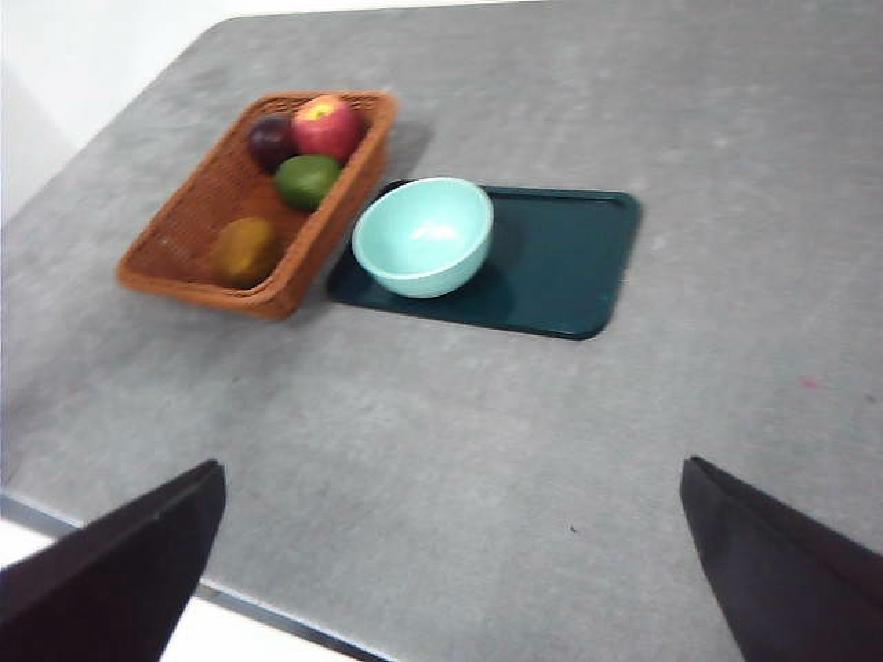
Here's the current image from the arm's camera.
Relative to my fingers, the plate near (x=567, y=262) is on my right.
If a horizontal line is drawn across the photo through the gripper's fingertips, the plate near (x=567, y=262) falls above it.
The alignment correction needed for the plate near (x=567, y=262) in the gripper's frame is 100mm right and 69mm down.
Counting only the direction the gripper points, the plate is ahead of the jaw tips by 419mm.
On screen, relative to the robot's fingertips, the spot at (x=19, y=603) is lower.
